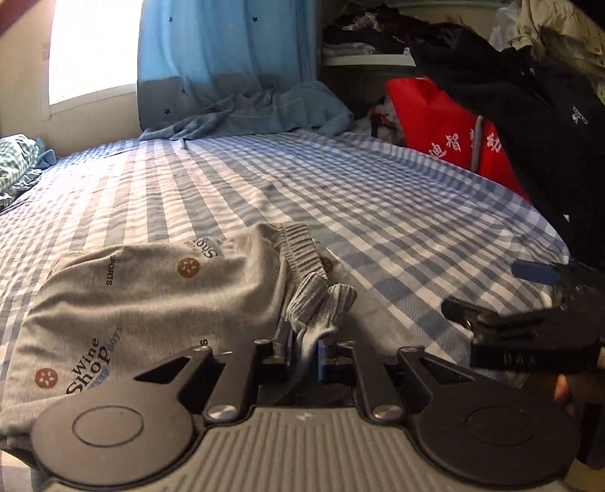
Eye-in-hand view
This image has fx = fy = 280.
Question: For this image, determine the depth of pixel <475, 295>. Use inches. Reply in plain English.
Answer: I'd estimate 9.7 inches.

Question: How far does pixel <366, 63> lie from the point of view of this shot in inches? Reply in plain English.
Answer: Depth: 40.4 inches.

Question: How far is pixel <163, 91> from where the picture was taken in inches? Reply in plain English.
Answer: Approximately 40.8 inches.

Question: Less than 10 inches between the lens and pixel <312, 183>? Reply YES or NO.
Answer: NO

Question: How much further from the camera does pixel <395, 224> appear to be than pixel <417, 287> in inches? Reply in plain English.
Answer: My estimate is 4.4 inches.

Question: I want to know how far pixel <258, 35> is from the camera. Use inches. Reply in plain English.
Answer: That's 43.2 inches.

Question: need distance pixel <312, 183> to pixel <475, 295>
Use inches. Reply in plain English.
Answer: About 13.6 inches, straight-line.

